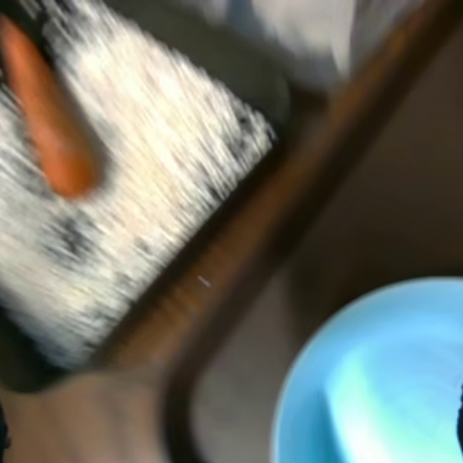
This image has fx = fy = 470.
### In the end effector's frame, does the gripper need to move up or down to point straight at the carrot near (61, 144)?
up

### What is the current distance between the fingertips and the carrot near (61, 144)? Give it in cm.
19.4 cm

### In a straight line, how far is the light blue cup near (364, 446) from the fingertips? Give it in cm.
12.7 cm

